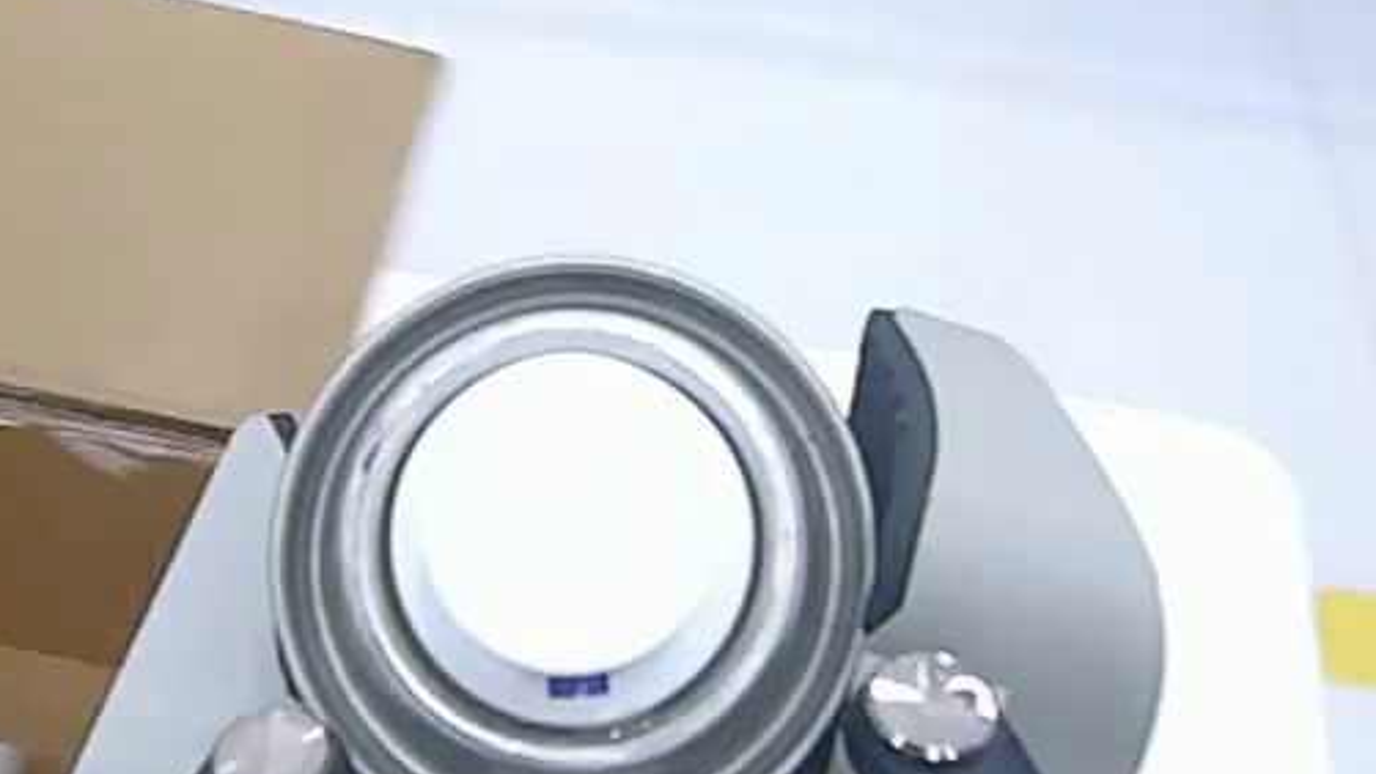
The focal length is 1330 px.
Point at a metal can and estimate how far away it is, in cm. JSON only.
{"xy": [580, 566], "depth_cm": 9.9}
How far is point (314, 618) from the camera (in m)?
0.100
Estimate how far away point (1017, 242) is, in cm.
140.5
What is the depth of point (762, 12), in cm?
161.3
